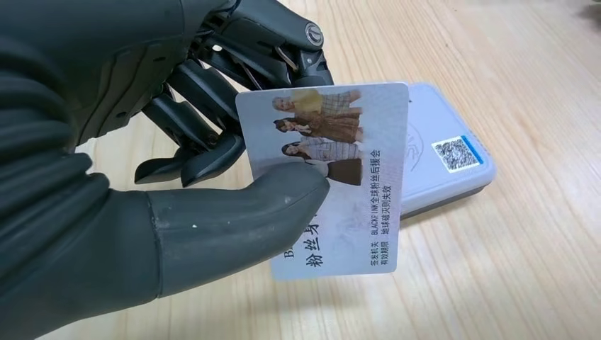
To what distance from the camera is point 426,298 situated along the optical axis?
17.0 centimetres

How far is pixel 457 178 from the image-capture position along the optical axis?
0.176 metres

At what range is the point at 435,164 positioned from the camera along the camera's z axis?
0.590 ft

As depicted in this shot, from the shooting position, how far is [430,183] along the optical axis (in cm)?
17.4

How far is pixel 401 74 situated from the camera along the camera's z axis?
260 millimetres

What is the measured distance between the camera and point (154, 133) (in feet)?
0.723
